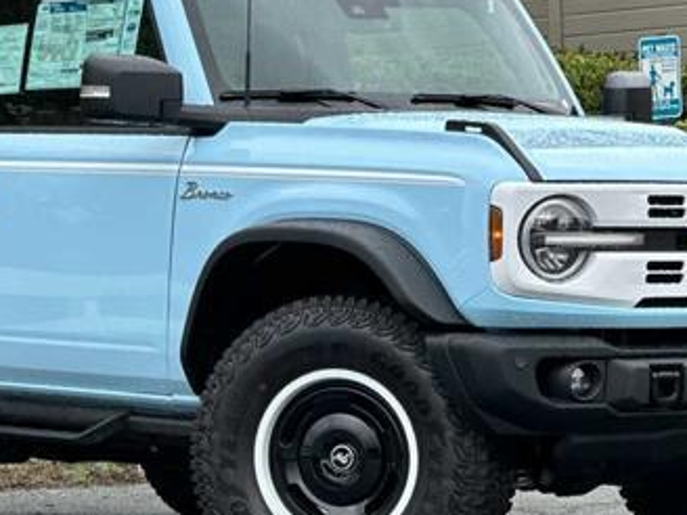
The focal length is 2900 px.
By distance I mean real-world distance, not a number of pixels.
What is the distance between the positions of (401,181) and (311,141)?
0.43 meters

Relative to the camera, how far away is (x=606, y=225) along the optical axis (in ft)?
26.0

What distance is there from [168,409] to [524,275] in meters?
1.50

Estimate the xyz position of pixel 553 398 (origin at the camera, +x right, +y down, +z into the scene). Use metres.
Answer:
(0.57, 0.38, 7.82)

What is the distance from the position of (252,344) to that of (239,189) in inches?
18.6

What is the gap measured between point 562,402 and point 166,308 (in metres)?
1.46

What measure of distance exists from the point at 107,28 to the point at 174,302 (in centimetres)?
103

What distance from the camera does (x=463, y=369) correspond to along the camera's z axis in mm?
7869

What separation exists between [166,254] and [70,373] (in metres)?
0.60

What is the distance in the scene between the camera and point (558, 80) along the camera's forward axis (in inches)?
382

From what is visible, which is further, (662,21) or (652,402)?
(662,21)

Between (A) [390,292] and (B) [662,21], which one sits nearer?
(A) [390,292]

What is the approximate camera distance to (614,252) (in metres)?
7.93

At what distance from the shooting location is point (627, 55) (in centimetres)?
2123

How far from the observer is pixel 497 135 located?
7.94 m

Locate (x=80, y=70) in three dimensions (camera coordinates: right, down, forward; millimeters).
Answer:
(-833, -594, 9183)

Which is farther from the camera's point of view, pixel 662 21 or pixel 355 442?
pixel 662 21

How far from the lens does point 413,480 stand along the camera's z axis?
805 centimetres

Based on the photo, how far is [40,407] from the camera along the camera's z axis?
921 cm

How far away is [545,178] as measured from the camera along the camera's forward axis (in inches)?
309

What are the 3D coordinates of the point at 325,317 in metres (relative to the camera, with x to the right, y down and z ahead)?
(-0.05, 0.17, 8.23)
